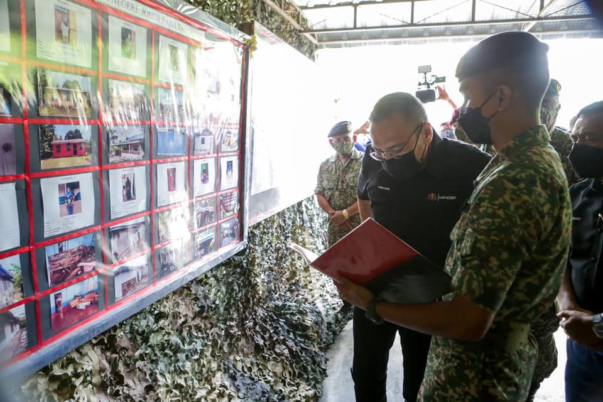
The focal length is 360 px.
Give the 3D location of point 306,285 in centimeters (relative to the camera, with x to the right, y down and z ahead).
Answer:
(5, 86, 370)

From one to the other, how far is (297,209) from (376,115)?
7.81ft

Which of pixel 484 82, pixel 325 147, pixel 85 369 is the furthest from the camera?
pixel 325 147

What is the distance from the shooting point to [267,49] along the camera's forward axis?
8.84ft

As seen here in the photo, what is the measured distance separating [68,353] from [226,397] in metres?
1.07

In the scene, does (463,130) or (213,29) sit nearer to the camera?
(463,130)

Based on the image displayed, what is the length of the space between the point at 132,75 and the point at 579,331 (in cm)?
192

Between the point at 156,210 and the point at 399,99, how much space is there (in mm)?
1130

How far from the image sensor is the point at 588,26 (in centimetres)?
369

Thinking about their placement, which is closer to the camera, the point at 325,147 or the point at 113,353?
the point at 113,353

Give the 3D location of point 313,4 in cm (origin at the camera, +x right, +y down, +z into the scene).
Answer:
(13, -207, 383)

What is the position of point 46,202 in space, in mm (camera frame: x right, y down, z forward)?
(-772, 5, 1099)

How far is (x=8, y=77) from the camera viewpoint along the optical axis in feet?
3.18

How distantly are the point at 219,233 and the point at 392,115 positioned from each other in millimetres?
1171

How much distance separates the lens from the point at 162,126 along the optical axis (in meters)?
1.56

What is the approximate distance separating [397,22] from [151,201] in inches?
143

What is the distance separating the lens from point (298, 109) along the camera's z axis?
3.55 m

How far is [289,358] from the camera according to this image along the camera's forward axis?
2604mm

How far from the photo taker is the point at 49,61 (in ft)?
3.51

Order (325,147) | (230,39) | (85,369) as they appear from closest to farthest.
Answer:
(85,369), (230,39), (325,147)

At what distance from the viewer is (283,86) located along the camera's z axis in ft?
10.1

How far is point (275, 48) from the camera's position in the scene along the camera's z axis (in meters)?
2.85
